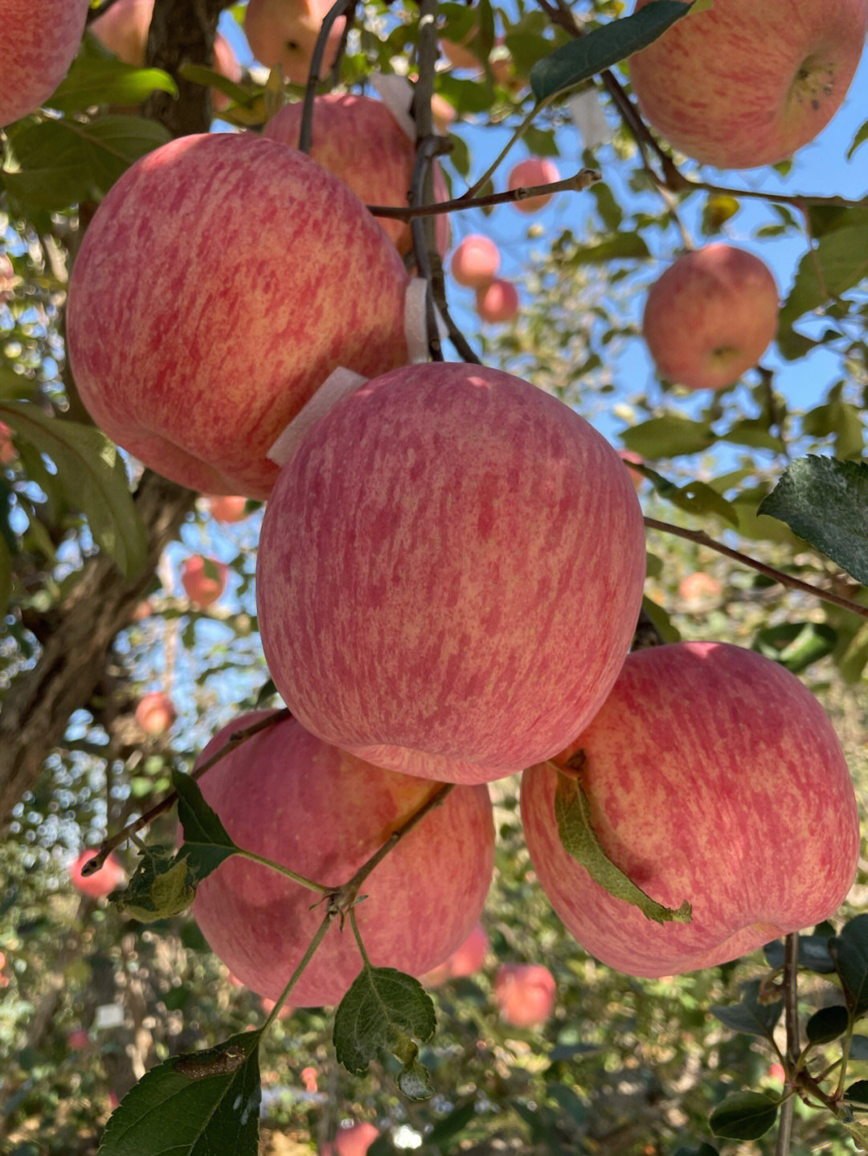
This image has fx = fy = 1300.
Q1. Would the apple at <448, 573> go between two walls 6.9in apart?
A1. yes

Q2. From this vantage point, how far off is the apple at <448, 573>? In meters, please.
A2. 0.260

